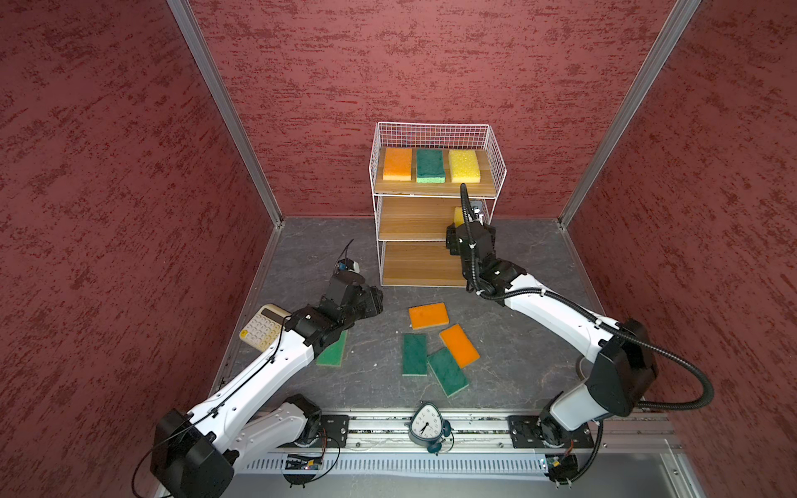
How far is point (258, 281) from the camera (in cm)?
110.3
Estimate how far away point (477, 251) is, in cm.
59.3
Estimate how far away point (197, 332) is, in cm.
80.9
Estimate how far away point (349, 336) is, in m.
0.92
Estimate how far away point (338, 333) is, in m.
0.58
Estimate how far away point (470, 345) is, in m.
0.89
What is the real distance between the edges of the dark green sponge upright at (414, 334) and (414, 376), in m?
0.12
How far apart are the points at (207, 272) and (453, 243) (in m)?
0.69
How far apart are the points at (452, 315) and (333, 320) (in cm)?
48.5
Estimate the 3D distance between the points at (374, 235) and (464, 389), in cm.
49.0
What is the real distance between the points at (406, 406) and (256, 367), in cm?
47.0
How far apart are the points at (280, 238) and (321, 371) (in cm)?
58.1
